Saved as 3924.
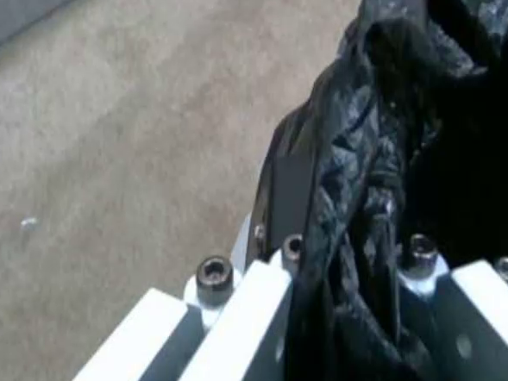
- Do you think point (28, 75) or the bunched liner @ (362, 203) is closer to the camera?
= bunched liner @ (362, 203)
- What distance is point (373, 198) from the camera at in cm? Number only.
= 10.0
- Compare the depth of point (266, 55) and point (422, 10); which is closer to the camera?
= point (422, 10)
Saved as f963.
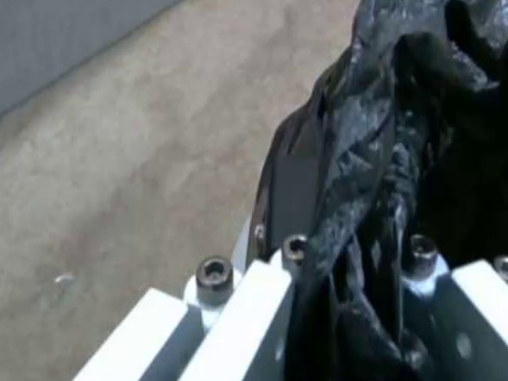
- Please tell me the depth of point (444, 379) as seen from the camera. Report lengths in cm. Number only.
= 9.3
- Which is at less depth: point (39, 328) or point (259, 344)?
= point (259, 344)
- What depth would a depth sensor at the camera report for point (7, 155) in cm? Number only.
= 48.0
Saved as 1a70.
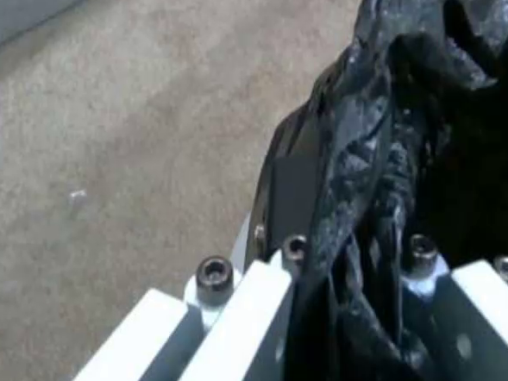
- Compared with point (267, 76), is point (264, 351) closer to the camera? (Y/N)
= Y
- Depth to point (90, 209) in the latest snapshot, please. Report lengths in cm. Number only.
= 42.4
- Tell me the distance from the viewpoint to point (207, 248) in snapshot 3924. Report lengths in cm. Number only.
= 46.1
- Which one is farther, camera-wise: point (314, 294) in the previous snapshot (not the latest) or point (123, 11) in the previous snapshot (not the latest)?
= point (123, 11) in the previous snapshot (not the latest)
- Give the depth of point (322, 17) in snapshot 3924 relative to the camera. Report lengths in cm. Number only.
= 68.6
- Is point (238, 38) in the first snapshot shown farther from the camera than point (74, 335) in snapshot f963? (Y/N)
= Y
